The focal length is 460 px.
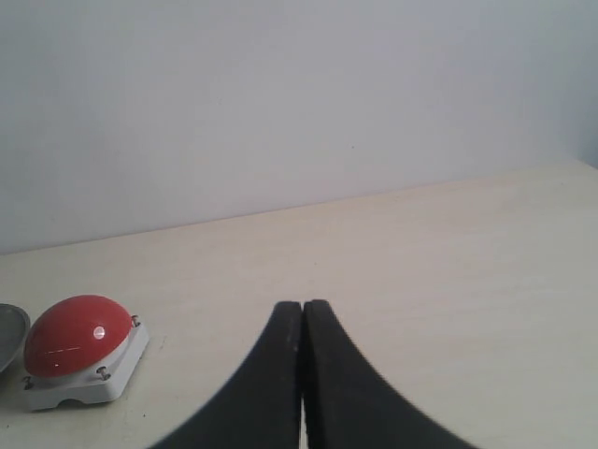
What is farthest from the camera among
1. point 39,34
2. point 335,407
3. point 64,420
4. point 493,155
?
point 493,155

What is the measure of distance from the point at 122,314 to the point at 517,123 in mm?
570

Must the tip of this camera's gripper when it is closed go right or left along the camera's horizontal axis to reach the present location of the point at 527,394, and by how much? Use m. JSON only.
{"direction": "right", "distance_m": 0.169}

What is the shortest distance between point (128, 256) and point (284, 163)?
254mm

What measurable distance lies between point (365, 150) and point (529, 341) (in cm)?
35.0

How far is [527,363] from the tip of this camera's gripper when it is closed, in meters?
0.321

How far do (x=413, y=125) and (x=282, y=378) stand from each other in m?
0.612

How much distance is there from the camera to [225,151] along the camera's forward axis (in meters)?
0.653

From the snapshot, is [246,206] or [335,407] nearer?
[335,407]

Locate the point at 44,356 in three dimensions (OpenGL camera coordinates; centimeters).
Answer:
(-21.1, -12.4, -38.8)

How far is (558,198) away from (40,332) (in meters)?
0.608

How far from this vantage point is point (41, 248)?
71.3 cm

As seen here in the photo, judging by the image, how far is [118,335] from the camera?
40.6 centimetres

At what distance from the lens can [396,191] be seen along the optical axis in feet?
2.293

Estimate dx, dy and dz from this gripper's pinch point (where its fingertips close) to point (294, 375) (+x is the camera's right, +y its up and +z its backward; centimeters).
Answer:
(-0.2, 0.3, 3.6)

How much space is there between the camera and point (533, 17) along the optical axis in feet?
1.937

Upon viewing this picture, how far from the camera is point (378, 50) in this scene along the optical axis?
0.599 meters

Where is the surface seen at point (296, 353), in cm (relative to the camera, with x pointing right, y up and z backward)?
(0.0, -2.9, -9.1)

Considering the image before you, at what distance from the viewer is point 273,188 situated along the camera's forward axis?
2.249ft

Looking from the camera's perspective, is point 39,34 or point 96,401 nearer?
point 96,401

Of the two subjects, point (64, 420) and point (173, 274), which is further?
point (173, 274)

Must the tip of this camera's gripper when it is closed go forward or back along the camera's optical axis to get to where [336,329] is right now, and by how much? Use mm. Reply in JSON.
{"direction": "back", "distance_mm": 20}

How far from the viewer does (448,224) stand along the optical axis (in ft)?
1.933

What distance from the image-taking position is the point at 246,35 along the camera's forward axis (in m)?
0.580

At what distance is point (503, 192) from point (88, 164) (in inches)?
22.86

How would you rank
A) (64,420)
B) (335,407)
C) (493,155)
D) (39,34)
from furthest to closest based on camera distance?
(493,155) → (39,34) → (64,420) → (335,407)

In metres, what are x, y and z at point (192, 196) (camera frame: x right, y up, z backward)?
(-0.155, 0.017, -0.685)
